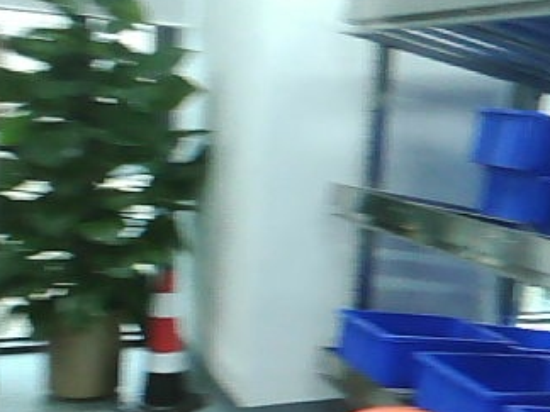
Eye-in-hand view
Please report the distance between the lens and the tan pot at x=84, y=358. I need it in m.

Around 2.697 meters

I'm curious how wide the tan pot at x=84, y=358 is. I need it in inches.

Around 8.2 inches

